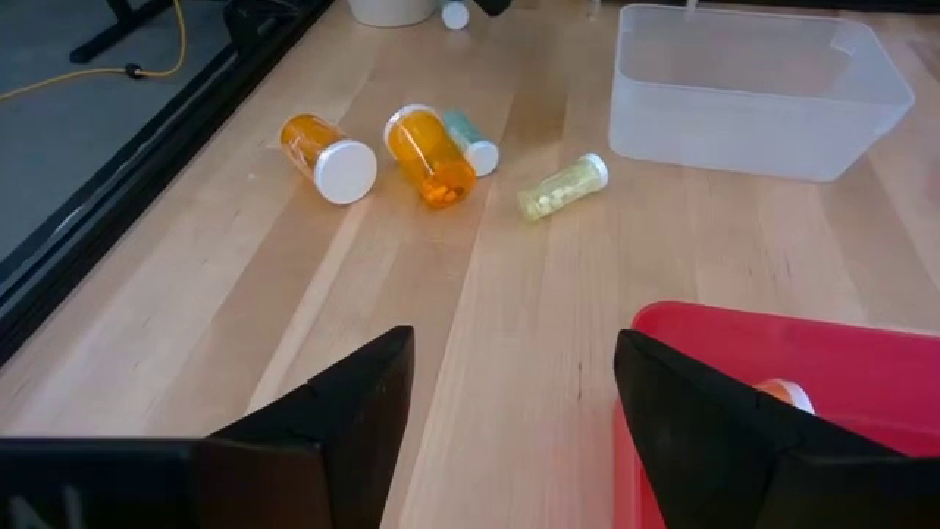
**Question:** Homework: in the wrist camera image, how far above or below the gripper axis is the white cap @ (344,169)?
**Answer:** 9 mm up

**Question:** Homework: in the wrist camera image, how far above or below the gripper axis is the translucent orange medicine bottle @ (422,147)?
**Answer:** 22 mm up

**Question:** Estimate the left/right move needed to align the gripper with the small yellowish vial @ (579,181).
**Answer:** 62 mm right

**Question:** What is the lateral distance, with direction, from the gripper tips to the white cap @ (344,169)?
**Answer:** 100 mm left

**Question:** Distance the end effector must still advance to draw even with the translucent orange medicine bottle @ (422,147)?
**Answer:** 243 mm

